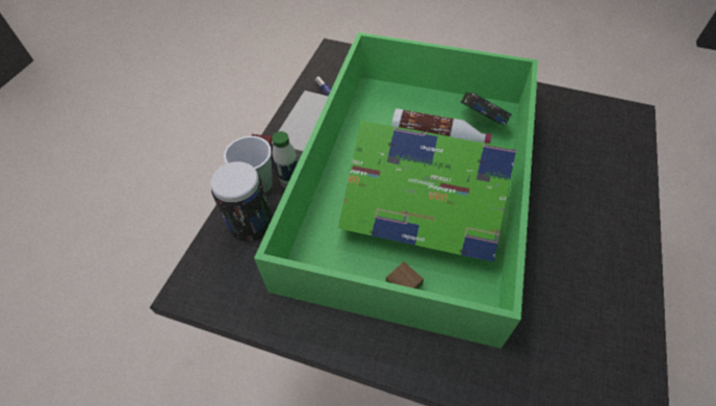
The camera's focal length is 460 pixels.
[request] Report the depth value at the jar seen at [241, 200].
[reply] 77.3 centimeters
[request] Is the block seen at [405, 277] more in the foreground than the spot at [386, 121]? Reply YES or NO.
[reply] YES
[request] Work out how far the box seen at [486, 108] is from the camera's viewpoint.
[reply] 95.3 centimeters
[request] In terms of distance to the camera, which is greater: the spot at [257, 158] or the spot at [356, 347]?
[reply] the spot at [257, 158]
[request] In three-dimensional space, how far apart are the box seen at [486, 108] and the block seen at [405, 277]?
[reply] 40.7 centimeters
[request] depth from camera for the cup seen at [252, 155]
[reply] 93.0 centimeters
